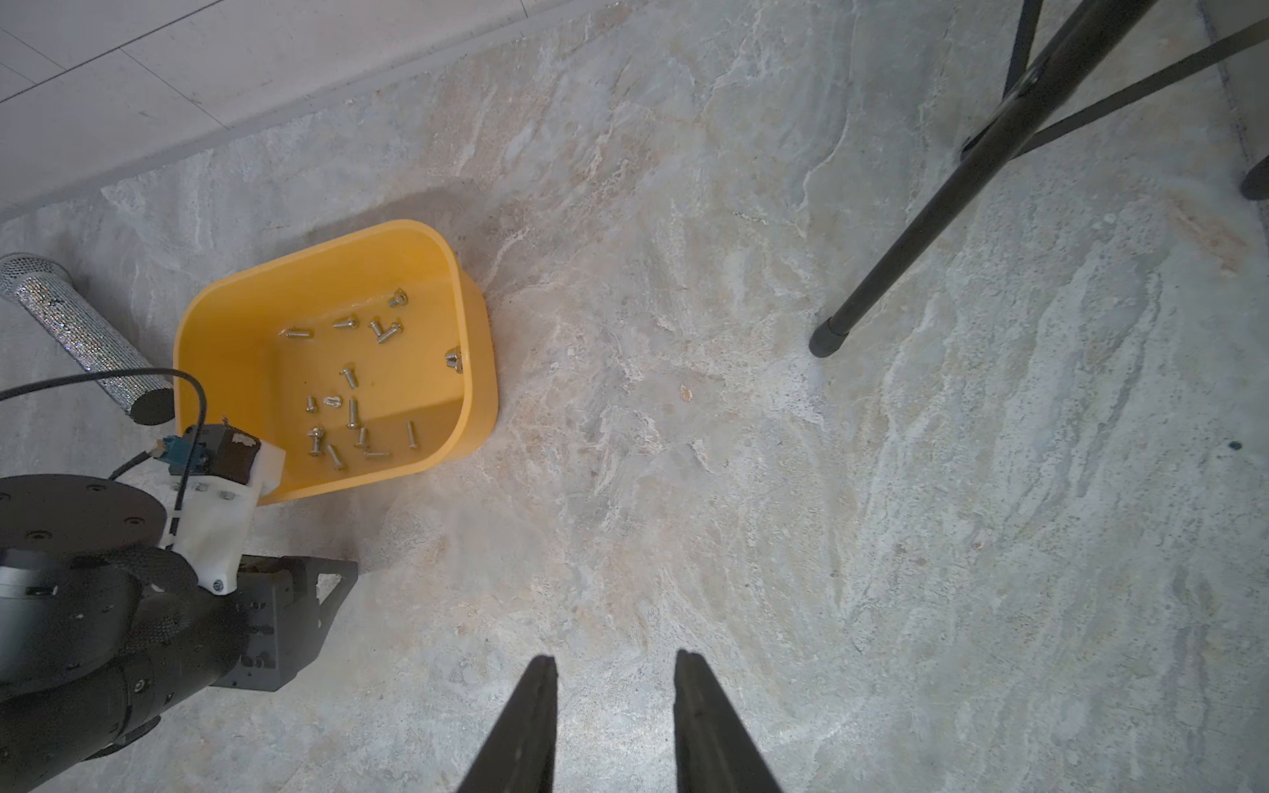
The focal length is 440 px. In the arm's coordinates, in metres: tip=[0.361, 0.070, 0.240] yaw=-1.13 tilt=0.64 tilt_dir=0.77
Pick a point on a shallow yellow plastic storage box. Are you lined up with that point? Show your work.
Shallow yellow plastic storage box: pixel (262, 373)
Spot straight below the gripper: (691, 542)
Offset right in the picture ~ -0.377 m
Offset up in the picture ~ 0.126 m
Picture right, in the arm's axes = (cos(yaw), sin(yaw)) = (cos(-1.13), sin(-1.13)) = (0.427, -0.904)
Picture up, in the arm's axes = (-sin(yaw), cos(yaw)) = (0.904, 0.427)
Move = offset right * picture right + offset up * picture up = -0.377 * (0.427, -0.904) + 0.126 * (0.904, 0.427) = (-0.047, 0.395) m
Target = tip + move = (0.361, 0.070) + (-0.047, 0.395) = (0.314, 0.465) m
Distance to move = sqrt((-0.047)**2 + 0.395**2) = 0.398 m
Lined up (within 0.02 m)? 0.398 >= 0.02, so no
